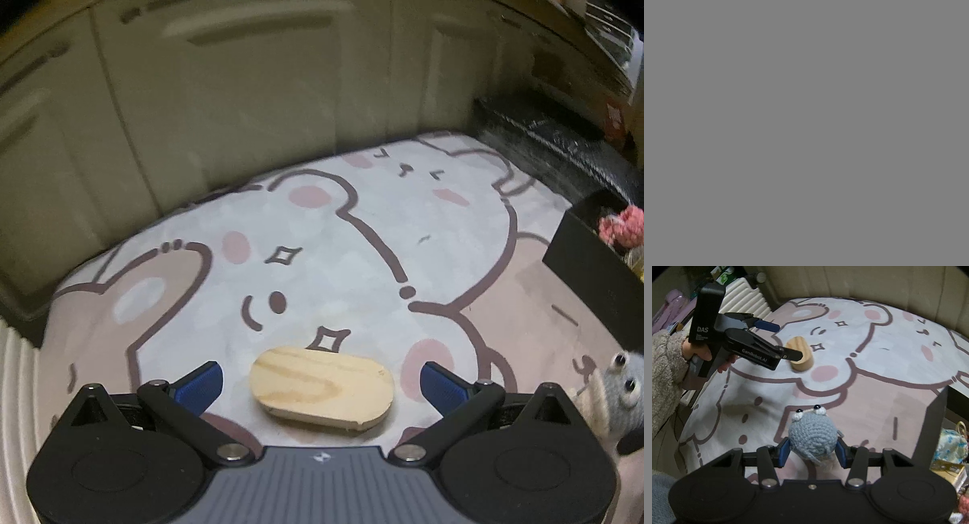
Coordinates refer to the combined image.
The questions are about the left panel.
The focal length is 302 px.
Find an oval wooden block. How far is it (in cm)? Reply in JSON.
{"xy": [322, 388], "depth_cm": 17.7}
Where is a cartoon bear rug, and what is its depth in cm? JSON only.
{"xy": [402, 226], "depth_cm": 29.7}
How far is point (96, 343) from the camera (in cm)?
23.1
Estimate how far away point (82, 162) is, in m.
0.228
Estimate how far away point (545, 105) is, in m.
0.405
